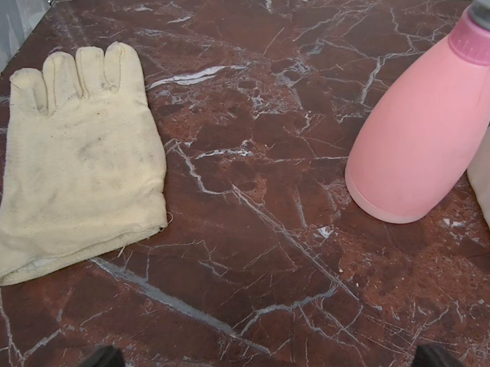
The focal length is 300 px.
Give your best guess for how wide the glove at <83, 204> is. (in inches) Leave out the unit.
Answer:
5.8
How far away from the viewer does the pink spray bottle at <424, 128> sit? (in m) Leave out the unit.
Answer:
0.191
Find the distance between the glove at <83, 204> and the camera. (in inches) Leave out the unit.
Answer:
10.3
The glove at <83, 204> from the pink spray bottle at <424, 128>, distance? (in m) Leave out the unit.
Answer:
0.270
